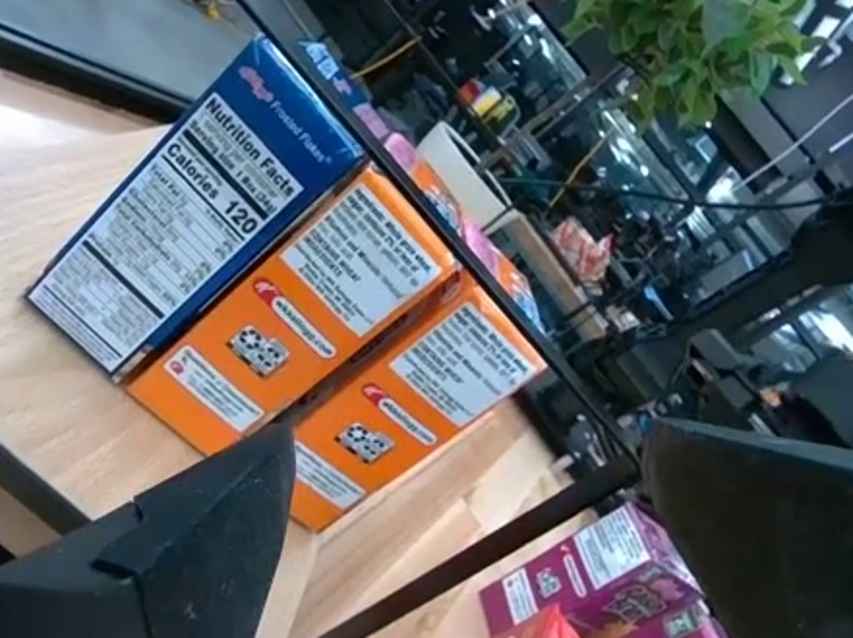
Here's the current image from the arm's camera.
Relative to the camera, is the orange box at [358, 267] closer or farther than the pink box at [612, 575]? closer
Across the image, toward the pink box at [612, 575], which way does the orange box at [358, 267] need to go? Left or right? right
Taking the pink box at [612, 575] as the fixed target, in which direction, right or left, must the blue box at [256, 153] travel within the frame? right
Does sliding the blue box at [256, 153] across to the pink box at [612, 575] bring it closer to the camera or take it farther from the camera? farther
